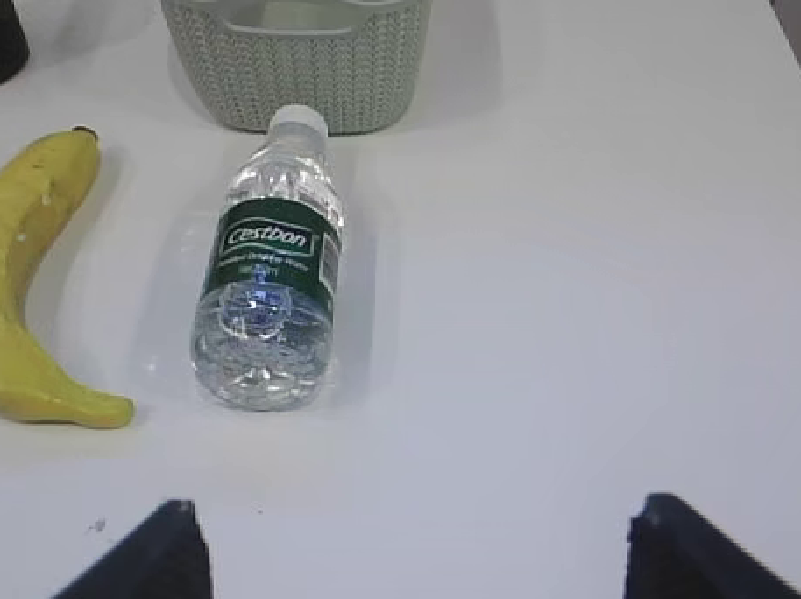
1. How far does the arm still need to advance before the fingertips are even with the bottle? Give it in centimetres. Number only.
25.2
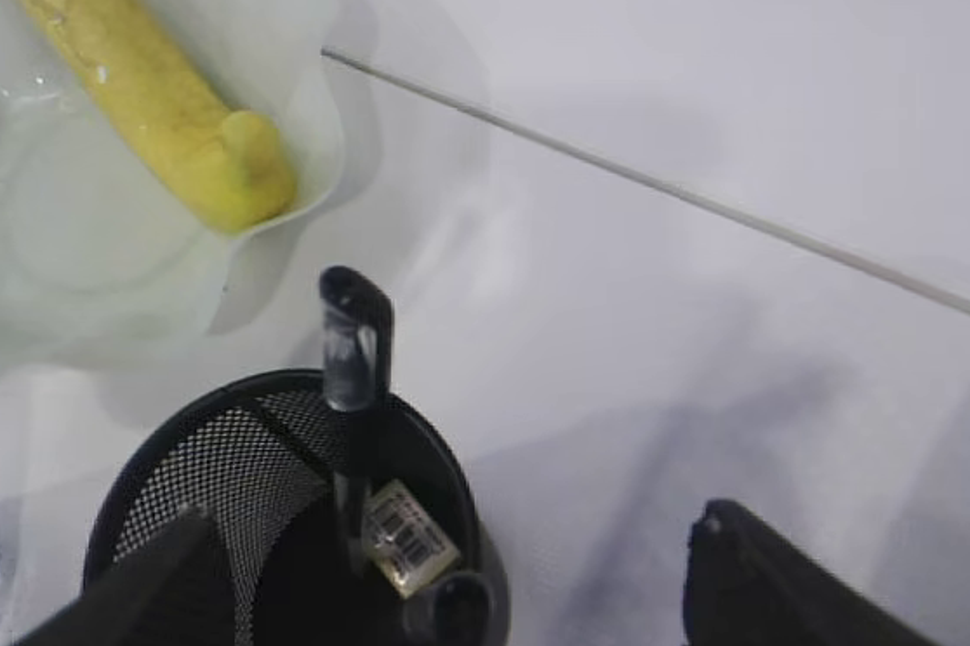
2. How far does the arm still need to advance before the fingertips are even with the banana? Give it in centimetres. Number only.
23.2
